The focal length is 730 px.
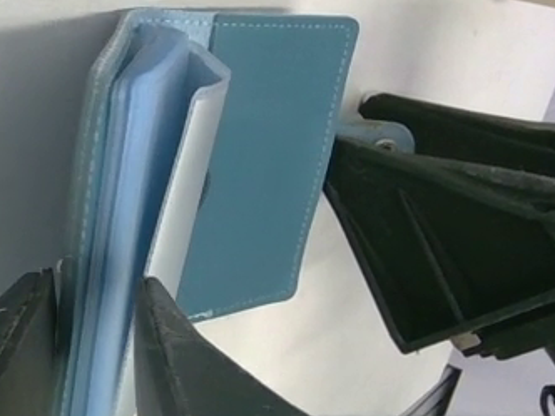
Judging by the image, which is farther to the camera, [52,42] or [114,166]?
[52,42]

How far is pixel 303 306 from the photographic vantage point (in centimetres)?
37.7

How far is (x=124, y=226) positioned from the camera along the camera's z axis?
5.71 inches

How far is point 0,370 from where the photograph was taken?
8.7 cm

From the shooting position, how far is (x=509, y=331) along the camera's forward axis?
269 millimetres

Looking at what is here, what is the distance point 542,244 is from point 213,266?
0.102 metres

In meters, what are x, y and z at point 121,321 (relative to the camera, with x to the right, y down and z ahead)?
(-0.033, 0.024, 0.152)

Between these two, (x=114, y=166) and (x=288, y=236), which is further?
(x=288, y=236)

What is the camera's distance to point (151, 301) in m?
0.122

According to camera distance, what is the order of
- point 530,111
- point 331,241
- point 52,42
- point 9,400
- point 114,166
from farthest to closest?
point 530,111
point 331,241
point 52,42
point 114,166
point 9,400

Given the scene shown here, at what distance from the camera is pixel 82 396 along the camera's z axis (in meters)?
0.154

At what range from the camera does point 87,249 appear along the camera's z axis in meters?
0.143

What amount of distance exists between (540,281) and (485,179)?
0.036 m

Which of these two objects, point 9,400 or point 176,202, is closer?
point 9,400

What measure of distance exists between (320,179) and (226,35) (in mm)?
71

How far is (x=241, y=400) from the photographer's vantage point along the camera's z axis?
0.277 ft

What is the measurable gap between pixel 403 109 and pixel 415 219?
0.273 ft

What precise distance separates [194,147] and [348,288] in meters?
0.280

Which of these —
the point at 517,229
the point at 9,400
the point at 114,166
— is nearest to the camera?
the point at 9,400

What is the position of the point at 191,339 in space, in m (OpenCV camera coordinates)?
(-0.013, 0.019, 0.105)

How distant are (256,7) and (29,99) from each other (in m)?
0.097

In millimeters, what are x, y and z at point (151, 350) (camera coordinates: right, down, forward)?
(-18, 20, 101)

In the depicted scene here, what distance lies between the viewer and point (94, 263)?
14.4 cm
